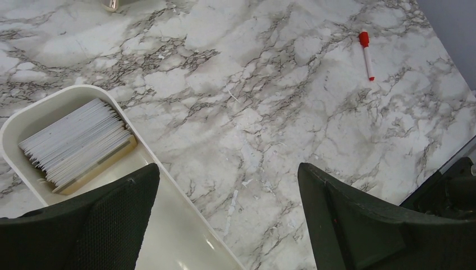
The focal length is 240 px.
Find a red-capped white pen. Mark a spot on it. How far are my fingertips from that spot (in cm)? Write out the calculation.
Where the fingertips would meet: at (228, 168), depth: about 14.9 cm
Red-capped white pen: at (364, 39), depth: about 49.3 cm
Forward = object depth - fingertip depth = 49.3 - 14.9 = 34.4 cm
Right of the fingertips: about 26.2 cm
Down from the fingertips: about -22.1 cm
Straight-line distance = sqrt(forward^2 + right^2 + down^2) = sqrt(34.4^2 + 26.2^2 + (-22.1)^2) = 48.6 cm
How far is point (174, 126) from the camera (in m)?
0.340
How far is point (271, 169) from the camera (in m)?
0.371
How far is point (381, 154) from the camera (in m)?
0.447
